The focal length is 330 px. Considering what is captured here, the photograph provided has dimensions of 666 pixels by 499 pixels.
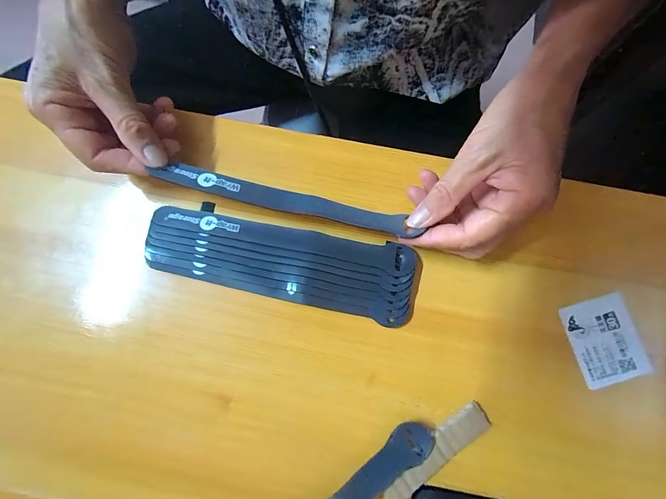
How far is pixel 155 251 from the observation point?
250 millimetres

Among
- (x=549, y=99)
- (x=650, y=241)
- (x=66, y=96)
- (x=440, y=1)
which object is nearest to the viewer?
(x=549, y=99)

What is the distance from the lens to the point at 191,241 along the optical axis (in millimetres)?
250

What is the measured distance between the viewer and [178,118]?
10.03 inches

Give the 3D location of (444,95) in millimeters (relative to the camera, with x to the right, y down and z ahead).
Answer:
(111, -154, 331)

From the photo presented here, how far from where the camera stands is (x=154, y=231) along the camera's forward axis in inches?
9.93

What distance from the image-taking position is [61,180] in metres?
0.29

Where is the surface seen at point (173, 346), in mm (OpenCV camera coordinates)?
(-124, 75, 257)

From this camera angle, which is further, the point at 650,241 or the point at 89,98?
the point at 650,241

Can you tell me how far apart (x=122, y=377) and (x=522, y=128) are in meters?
0.32

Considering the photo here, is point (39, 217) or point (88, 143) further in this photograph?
point (39, 217)

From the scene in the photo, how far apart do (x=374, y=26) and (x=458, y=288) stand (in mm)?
217

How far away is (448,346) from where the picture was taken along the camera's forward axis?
0.797ft

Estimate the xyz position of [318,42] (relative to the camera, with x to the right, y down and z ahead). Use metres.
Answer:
(-0.012, -0.174, 0.278)

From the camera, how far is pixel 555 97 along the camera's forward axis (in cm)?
18.6

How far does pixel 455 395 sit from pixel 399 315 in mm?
68

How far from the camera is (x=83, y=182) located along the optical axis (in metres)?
0.30

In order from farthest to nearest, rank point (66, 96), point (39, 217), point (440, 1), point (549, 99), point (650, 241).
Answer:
point (650, 241)
point (39, 217)
point (440, 1)
point (66, 96)
point (549, 99)

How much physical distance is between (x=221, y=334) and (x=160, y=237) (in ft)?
0.29

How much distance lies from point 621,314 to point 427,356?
0.15 metres

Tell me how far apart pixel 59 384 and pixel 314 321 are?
0.655ft

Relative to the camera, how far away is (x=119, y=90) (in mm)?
216
